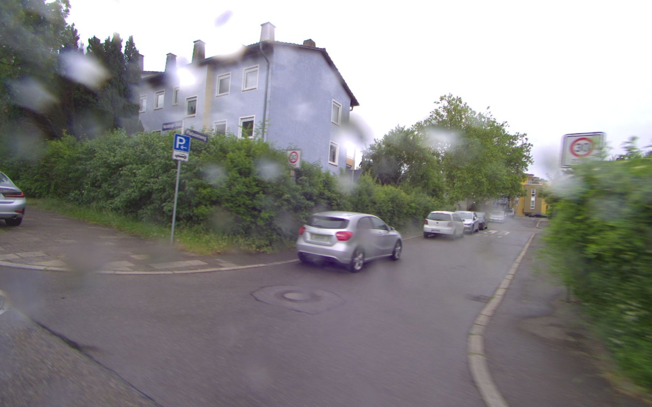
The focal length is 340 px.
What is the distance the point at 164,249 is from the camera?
8429 millimetres

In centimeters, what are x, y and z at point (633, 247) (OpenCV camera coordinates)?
(360, 39, 394)

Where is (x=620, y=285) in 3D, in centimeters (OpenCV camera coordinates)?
(342, 81, 391)

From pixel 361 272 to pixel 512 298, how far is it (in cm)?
342

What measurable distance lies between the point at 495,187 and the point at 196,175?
4473 centimetres

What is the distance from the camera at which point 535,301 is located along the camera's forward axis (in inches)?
260

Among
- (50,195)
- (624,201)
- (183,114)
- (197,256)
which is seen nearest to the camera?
(624,201)

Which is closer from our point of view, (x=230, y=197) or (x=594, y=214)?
(x=594, y=214)

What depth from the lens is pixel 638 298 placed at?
3641 mm

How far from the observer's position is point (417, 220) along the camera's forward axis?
22029mm

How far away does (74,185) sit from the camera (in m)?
13.4

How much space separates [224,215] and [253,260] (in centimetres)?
164

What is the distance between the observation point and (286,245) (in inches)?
422

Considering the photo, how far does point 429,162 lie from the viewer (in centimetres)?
2481

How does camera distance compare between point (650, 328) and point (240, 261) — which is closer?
point (650, 328)

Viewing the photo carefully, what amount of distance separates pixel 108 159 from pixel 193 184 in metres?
4.98

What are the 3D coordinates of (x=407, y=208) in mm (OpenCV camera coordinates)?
(4567, -216, 19123)

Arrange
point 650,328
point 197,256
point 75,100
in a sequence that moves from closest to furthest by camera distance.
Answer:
point 650,328, point 197,256, point 75,100

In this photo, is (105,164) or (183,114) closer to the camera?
(105,164)

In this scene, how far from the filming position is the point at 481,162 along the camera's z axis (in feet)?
163

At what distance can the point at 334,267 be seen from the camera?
8797 mm

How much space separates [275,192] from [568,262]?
740 centimetres

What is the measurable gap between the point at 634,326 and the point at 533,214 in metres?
86.5
